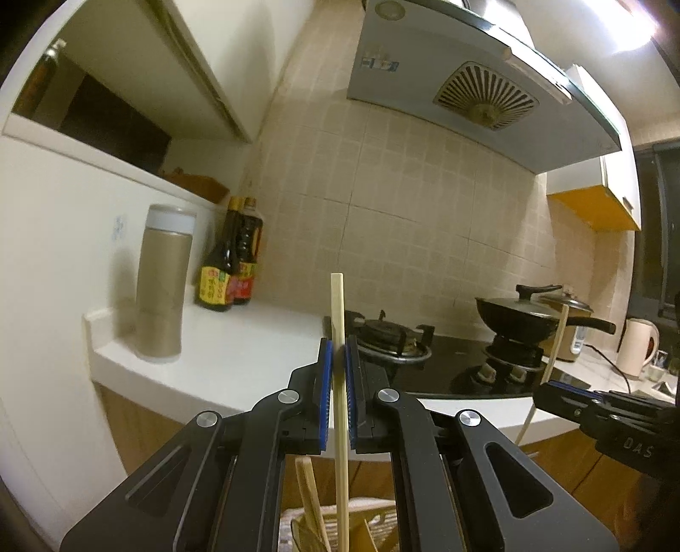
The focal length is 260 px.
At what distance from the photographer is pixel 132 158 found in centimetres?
54.5

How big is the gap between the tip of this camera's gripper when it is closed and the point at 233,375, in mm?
249

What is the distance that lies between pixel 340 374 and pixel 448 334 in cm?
88.3

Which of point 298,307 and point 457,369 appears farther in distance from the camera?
point 298,307

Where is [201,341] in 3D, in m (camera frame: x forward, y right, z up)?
(0.384, -0.231, -0.099)

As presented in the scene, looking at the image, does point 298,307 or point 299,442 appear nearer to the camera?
point 299,442

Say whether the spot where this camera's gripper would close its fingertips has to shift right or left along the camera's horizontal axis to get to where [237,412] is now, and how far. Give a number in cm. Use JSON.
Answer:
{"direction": "left", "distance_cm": 11.2}

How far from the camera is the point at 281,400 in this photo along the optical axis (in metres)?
0.07

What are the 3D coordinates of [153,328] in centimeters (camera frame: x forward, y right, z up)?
(26.6, -23.6, -5.8)

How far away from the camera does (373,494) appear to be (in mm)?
287

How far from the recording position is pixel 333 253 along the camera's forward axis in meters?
0.83

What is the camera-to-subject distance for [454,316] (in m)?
0.89

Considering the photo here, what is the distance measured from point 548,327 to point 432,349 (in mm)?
325

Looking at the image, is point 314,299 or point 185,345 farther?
point 314,299

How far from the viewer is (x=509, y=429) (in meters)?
0.28

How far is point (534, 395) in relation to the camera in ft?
0.43

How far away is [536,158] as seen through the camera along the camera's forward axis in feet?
2.48

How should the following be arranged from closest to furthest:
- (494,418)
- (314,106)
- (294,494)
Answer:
(294,494) → (494,418) → (314,106)

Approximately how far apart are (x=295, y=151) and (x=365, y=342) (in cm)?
63.6

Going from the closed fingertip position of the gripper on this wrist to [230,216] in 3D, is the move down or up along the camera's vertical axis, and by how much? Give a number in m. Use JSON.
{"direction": "up", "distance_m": 0.190}

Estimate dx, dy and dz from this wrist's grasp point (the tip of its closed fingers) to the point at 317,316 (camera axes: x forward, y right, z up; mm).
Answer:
(629, -67, -65)

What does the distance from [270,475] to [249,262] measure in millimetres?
667

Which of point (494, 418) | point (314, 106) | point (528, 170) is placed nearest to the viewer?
point (494, 418)

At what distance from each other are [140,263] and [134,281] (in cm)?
11.7

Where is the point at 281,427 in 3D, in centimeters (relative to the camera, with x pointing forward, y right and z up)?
(6.6, -1.7, -4.2)

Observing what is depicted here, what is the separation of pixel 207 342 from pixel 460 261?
2.711ft

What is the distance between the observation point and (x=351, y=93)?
2.408ft
